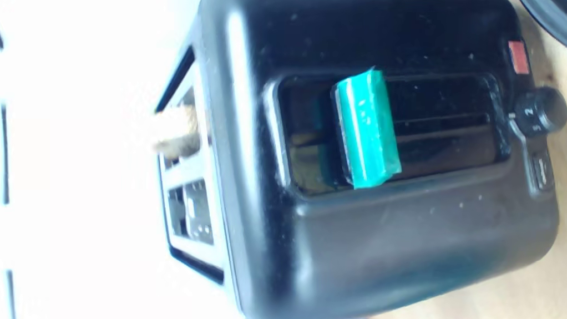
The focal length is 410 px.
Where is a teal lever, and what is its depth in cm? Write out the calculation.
Pixel: (367, 128)
Opposite edges: (340, 133), (393, 124)
Size in pixels = √((393 − 340)² + (133 − 124)²) = 54 px
True size ≈ 2.8 cm
Distance from the camera = focal length × true size / size in pixels = 410 × 2.8 / 54 = 21.3 cm
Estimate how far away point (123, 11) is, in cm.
49.9
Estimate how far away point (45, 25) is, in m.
0.488
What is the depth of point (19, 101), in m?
0.472
